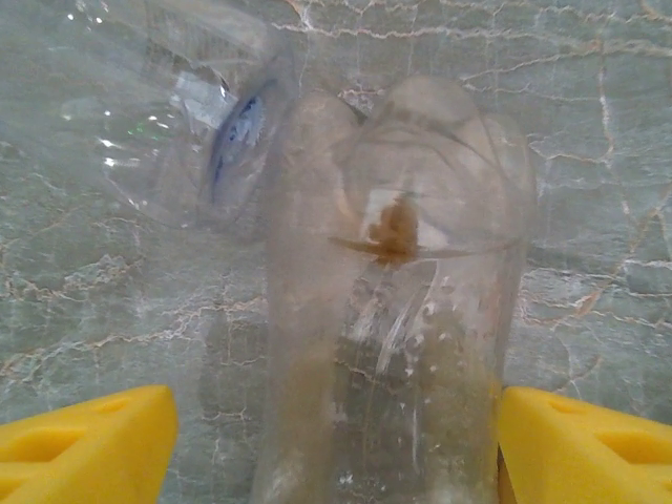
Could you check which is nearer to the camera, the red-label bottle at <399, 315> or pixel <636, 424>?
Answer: Comparing how far the red-label bottle at <399, 315> and pixel <636, 424> are from the camera, the nearer is pixel <636, 424>.
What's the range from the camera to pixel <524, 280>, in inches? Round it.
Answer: Pixel <524, 280> lies at roughly 5 inches from the camera.
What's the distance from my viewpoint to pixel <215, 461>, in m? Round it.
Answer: From the lens, pixel <215, 461> is about 0.13 metres away.
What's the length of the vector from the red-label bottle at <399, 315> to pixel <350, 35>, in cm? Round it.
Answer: The red-label bottle at <399, 315> and pixel <350, 35> sit about 9 centimetres from each other.
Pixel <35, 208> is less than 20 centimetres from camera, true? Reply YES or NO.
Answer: YES
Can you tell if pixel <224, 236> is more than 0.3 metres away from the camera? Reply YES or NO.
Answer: NO
